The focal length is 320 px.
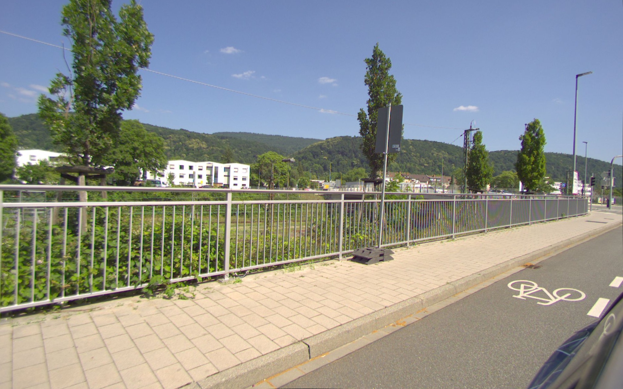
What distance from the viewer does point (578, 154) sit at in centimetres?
2132

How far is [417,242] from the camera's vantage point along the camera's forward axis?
27.0ft

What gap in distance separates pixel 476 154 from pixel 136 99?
1324 cm

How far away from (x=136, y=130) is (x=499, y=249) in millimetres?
80772

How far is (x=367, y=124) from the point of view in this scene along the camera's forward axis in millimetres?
9228

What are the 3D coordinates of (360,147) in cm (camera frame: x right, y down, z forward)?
(156, -121, 937)

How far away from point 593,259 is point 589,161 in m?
56.3

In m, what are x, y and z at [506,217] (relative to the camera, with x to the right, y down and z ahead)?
(7.68, 0.97, 12.38)

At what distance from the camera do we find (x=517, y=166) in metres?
19.3

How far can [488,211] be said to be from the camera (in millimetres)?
11128

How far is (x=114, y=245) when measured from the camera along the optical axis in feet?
14.2

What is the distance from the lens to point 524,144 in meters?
19.0

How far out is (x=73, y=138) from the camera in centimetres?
453

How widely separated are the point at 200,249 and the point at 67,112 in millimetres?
39499

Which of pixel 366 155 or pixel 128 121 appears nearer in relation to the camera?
pixel 366 155

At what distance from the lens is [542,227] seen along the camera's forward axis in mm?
13024

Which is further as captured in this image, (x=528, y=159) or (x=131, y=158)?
(x=131, y=158)

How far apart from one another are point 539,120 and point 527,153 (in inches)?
74.9

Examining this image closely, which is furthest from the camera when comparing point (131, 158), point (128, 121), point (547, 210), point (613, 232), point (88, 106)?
point (128, 121)

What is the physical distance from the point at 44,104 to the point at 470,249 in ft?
28.5

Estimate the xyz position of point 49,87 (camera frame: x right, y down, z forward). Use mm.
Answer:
(-3713, -1429, 4639)

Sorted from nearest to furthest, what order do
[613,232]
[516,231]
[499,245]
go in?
[499,245] < [516,231] < [613,232]
